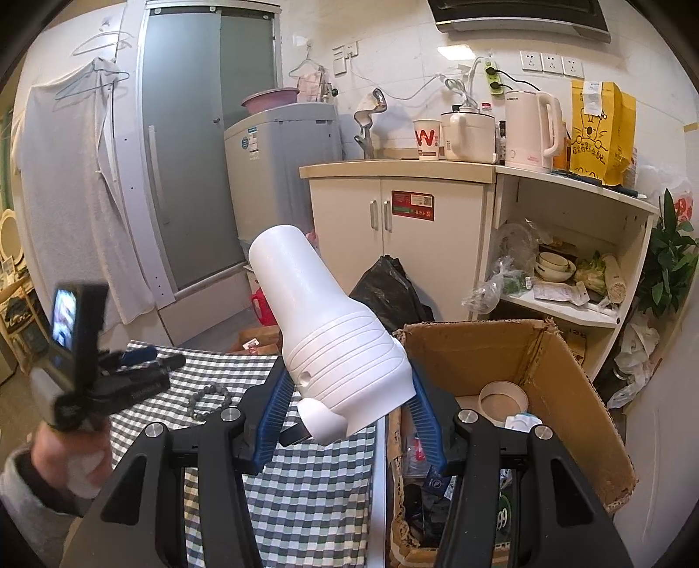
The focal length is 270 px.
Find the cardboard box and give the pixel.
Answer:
(580,393)

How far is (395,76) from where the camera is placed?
3.066 feet

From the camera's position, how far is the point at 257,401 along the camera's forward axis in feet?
0.28

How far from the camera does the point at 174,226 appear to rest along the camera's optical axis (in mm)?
1154

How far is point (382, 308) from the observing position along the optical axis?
84.2cm

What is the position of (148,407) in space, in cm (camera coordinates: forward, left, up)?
(33.9, 34.5, -19.6)

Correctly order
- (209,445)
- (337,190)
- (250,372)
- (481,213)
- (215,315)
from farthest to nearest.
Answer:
(215,315) → (337,190) → (481,213) → (250,372) → (209,445)

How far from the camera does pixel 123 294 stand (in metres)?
0.95

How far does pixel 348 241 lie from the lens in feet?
3.31

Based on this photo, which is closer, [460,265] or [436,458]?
[436,458]

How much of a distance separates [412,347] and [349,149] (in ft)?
3.94

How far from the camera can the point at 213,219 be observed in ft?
4.28

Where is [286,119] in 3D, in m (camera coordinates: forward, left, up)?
(0.942, 0.262, 0.729)

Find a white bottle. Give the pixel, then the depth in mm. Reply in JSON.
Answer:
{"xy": [332, 336], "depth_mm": 99}

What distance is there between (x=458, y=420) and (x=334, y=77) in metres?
1.61

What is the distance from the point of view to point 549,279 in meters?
0.70

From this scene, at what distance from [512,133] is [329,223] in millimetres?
737

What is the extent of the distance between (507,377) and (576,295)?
516 mm

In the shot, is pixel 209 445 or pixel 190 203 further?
pixel 190 203
